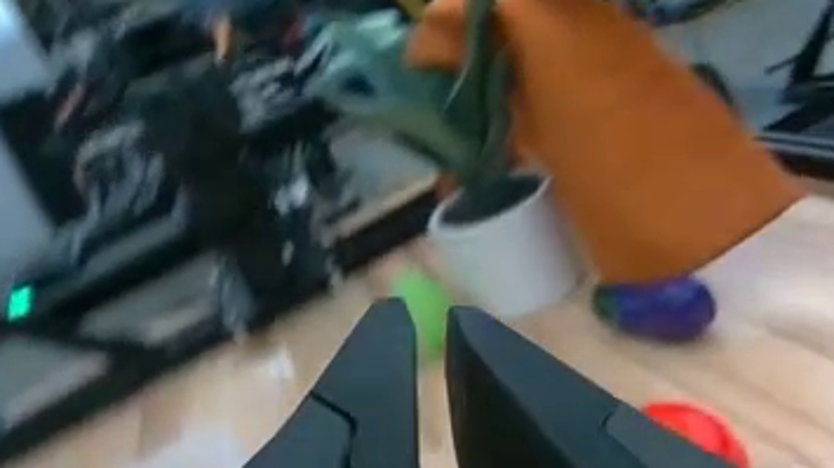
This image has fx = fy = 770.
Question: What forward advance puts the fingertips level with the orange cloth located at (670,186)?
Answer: 0.330 m

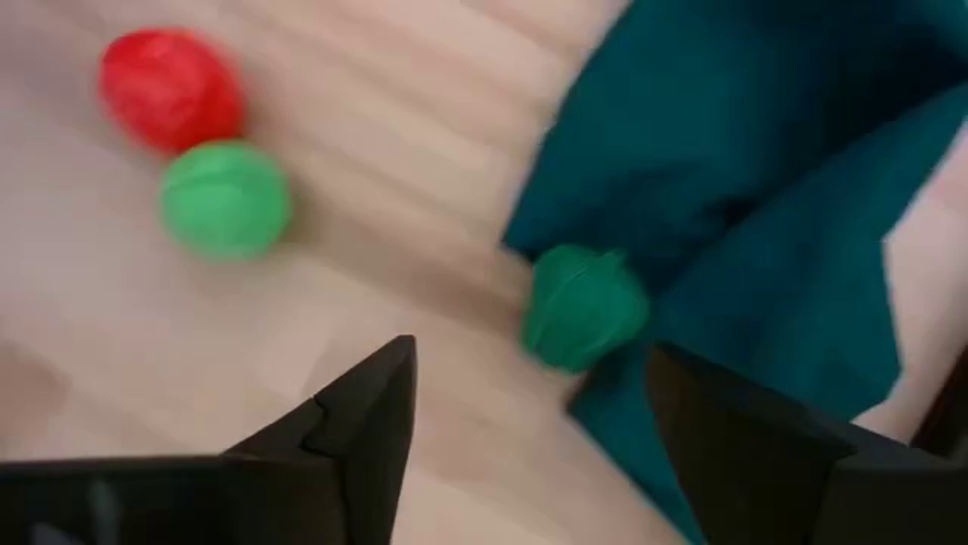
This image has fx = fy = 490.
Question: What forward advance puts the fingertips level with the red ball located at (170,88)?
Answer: 0.121 m

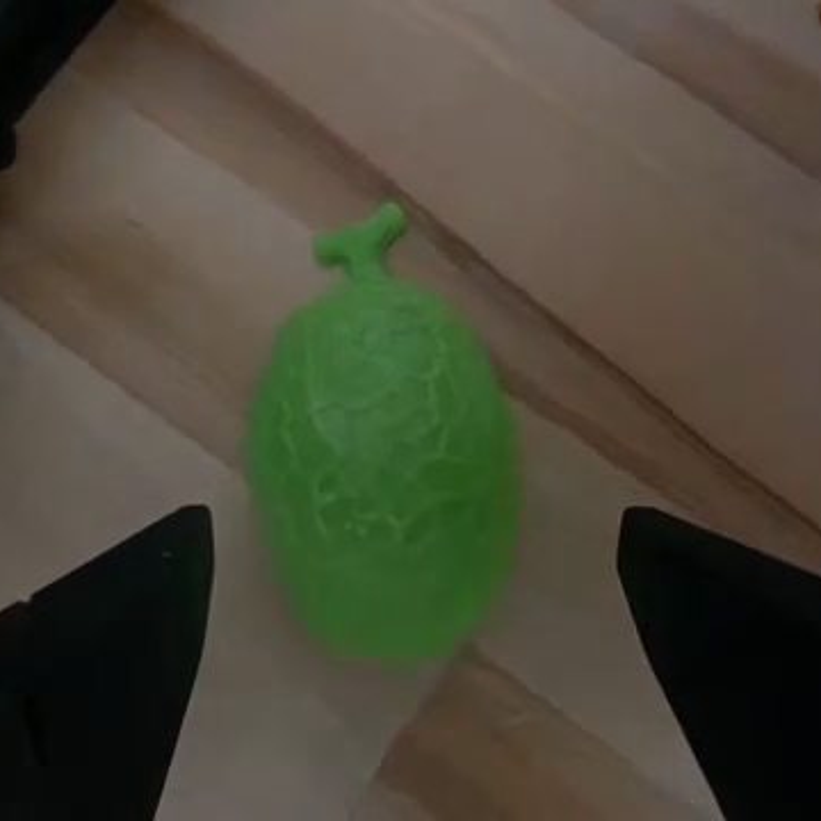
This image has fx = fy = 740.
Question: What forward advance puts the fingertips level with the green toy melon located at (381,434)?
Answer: 0.008 m

